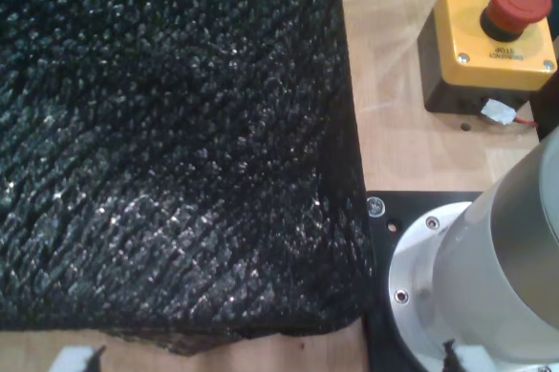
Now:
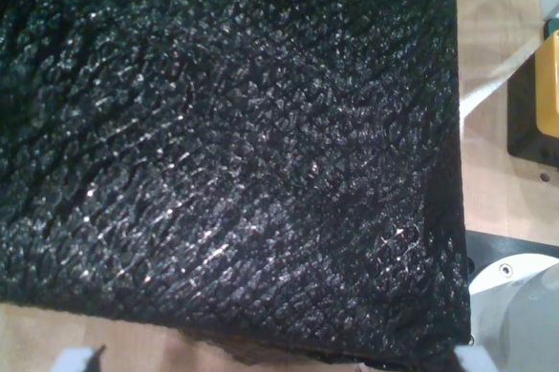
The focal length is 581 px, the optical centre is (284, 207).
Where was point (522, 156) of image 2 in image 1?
[440, 111]
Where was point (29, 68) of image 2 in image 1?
out of view
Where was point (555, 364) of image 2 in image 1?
[472, 304]
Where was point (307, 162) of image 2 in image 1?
[194, 150]
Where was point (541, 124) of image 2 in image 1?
[446, 75]
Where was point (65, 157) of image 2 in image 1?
out of view
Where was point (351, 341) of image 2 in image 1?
[254, 313]
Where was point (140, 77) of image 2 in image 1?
[21, 96]
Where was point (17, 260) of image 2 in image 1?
out of view
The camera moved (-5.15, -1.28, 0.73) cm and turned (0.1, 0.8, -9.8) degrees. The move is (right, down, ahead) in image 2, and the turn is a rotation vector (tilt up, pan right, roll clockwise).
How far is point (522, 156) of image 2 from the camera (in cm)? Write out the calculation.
In image 1: (440, 111)
Lens distortion: small
With the camera's turn undone = (440, 111) rotated by (-0.1, -0.8, 9.8) degrees = (445, 140)
Disparity in x = 445 − 522 = -77 px
Pixels from centre = 445 − 284 = 161 px
Depth = (focal length × move right − pixels from centre × move ahead) ÷ disparity = (581 × (-5.15) − 161 × 0.73) ÷ (-77) = (-2992.15 − 117.53) ÷ (-77) = -3109.68 ÷ (-77) = 40.4 cm
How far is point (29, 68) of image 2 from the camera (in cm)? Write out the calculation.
In image 1: out of view, so can't triangulate
Depth by eye ≈ 25.8 cm
